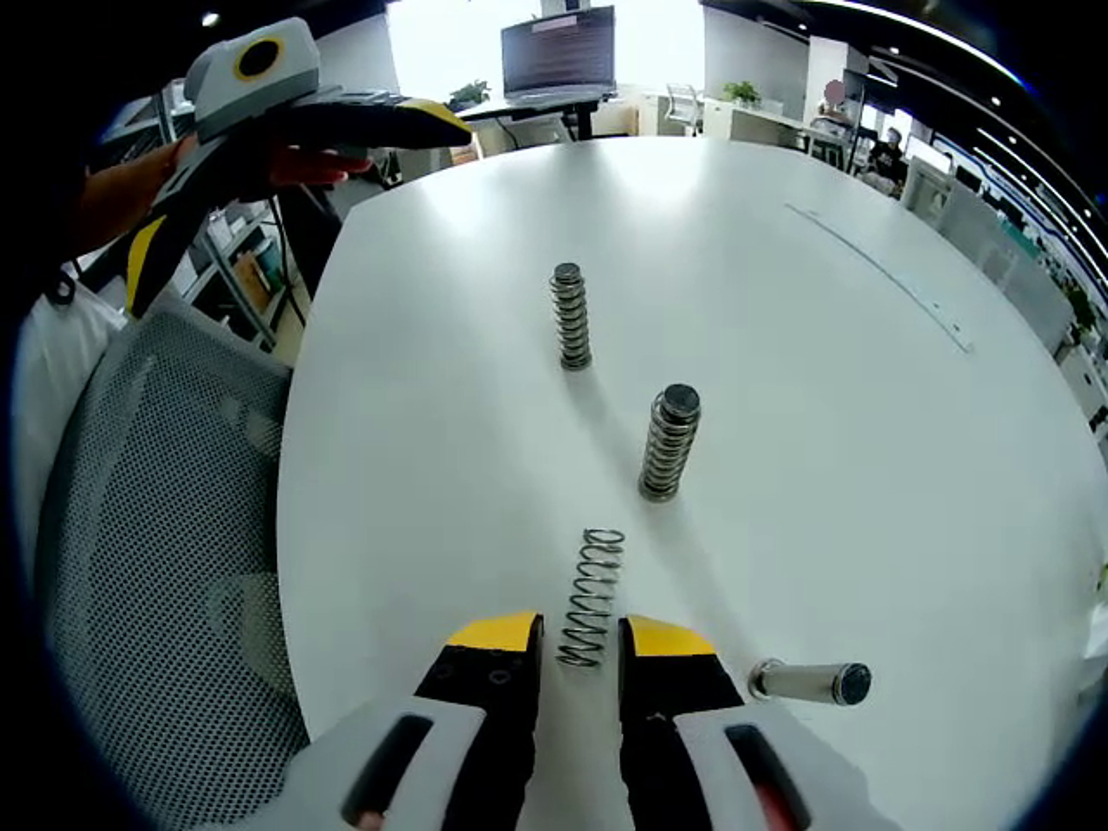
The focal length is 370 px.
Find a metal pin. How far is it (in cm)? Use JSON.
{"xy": [676, 411], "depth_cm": 10.4}
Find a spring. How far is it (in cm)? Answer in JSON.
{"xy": [598, 558], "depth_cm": 13.6}
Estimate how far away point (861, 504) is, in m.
0.14
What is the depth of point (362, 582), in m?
0.13
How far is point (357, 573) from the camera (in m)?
0.14
